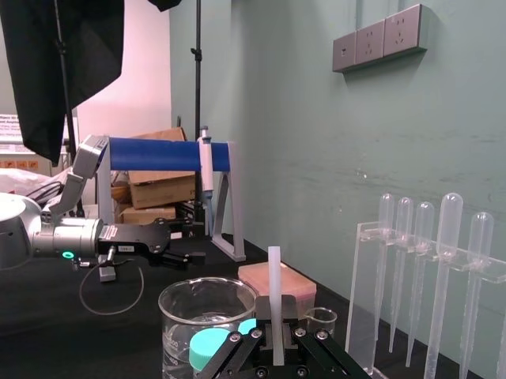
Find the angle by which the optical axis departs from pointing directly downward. 82°.
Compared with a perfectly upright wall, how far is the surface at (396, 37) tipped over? 1°.
